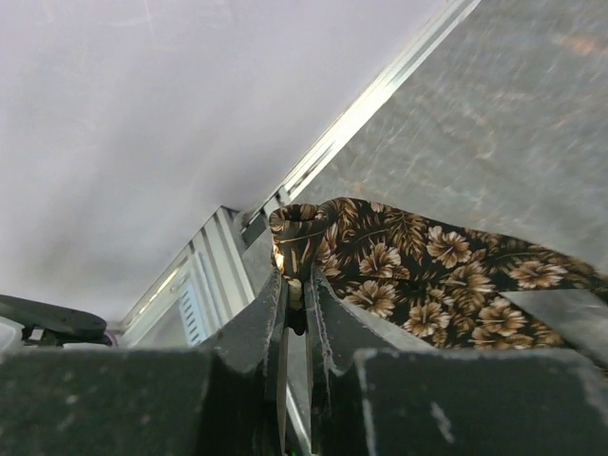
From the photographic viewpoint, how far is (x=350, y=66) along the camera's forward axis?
449mm

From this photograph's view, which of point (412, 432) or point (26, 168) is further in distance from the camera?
point (26, 168)

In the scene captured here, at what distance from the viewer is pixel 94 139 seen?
40.9 centimetres

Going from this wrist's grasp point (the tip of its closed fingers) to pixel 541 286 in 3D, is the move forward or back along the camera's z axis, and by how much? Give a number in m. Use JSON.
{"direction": "forward", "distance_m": 0.114}

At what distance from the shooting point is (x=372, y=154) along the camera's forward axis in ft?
1.33

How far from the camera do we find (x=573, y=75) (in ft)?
0.98

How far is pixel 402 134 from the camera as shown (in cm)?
38.7

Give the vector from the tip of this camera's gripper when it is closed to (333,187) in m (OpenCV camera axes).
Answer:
(0.034, -0.059, 0.280)

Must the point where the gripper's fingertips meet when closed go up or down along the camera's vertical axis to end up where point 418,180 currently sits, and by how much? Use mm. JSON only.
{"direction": "up", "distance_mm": 60}

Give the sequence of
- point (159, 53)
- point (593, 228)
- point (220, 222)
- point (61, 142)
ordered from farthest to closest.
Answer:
point (220, 222) > point (61, 142) > point (159, 53) > point (593, 228)

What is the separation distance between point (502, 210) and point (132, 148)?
36.2 cm

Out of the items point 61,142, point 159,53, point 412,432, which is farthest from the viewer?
point 61,142

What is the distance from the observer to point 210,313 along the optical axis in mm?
509

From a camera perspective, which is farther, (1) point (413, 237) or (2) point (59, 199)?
(2) point (59, 199)

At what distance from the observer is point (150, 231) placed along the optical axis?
53.6cm

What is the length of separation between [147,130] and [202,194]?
4.65 inches

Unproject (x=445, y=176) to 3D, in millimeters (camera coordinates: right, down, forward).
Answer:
(120, -44, 348)

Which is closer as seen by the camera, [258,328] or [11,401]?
[11,401]

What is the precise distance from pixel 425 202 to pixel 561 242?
10.9 cm

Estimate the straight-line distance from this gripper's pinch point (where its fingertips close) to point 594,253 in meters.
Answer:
0.22

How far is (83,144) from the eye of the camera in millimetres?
409

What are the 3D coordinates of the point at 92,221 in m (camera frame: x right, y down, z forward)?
(-0.252, -0.007, 0.486)

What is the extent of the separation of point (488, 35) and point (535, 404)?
0.40 metres

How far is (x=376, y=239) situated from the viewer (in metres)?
0.27

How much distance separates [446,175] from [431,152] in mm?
28

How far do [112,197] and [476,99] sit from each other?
394 millimetres

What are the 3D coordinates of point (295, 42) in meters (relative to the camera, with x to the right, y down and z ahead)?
(-0.008, -0.185, 0.408)
